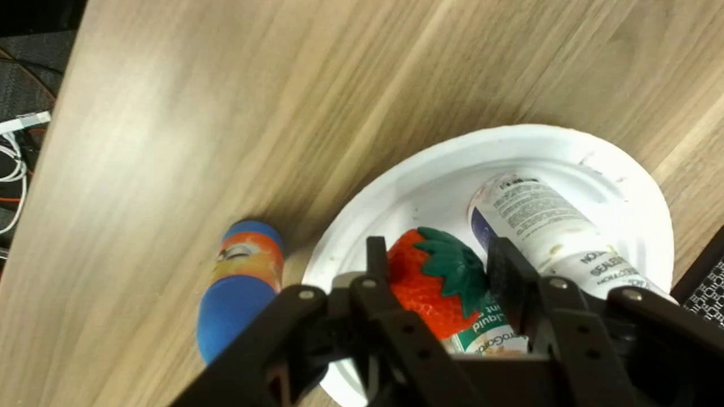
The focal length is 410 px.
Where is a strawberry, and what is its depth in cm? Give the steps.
Position in the image: (438, 286)
Opposite edges: (396, 241), (478, 315)
Apparent size = √((478 - 396)² + (315 - 241)²) = 110 px
Actual size ≈ 4.3 cm
Distance = focal length × actual size / apparent size = 410 × 4.3 / 110 = 16.0 cm
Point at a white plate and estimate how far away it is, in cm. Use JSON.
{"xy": [418, 195], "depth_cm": 21.3}
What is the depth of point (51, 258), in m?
0.213
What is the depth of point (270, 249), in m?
0.198
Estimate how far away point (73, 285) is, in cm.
22.1
